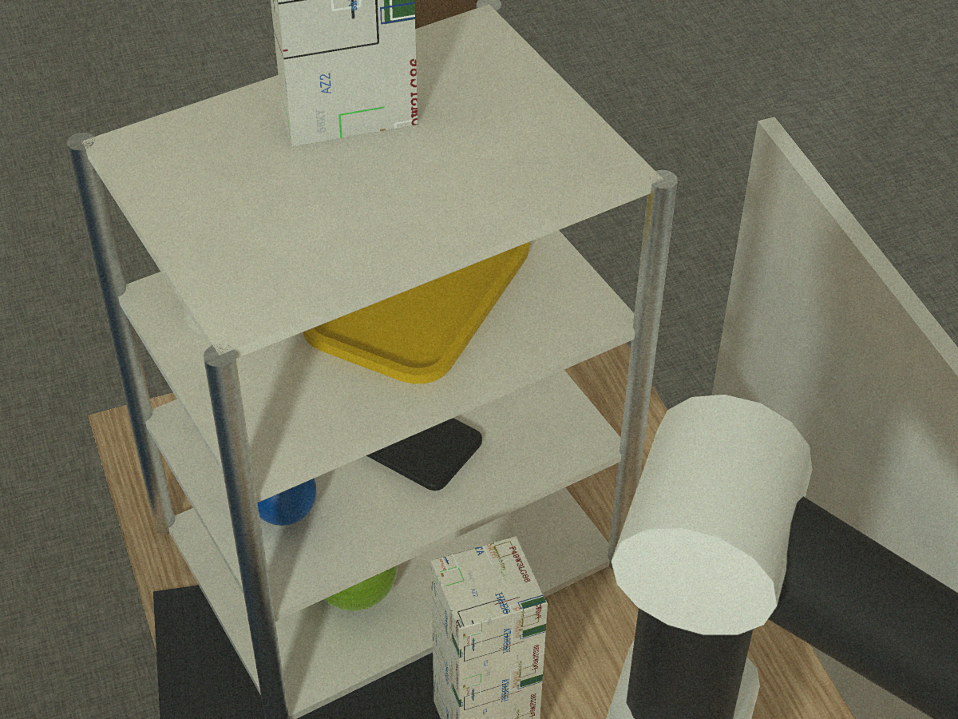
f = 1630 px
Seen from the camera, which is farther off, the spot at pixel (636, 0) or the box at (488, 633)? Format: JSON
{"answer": "spot at pixel (636, 0)"}
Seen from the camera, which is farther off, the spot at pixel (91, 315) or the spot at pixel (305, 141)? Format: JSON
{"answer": "spot at pixel (91, 315)"}
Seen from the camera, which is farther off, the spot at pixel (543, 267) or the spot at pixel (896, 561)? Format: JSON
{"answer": "spot at pixel (543, 267)"}
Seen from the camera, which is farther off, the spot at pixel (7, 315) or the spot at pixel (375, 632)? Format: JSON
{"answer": "spot at pixel (7, 315)"}
